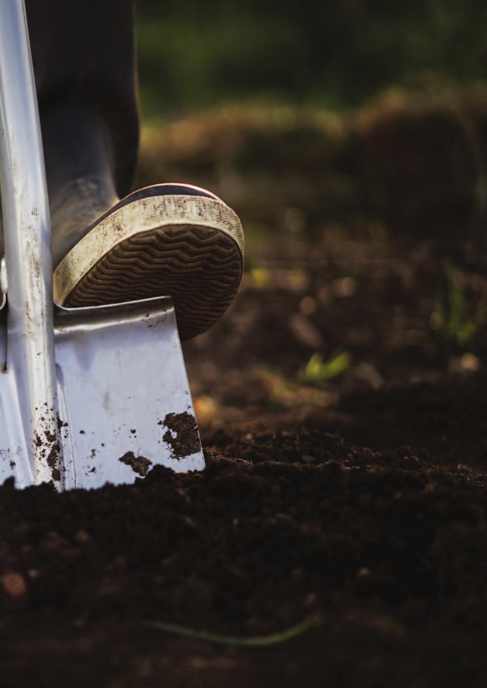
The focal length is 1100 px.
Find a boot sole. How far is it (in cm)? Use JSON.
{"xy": [158, 258], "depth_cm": 62.6}
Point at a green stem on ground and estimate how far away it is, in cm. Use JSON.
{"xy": [237, 639], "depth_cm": 50.3}
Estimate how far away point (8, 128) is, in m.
0.650
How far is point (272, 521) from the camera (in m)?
0.566
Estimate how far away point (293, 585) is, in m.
0.530
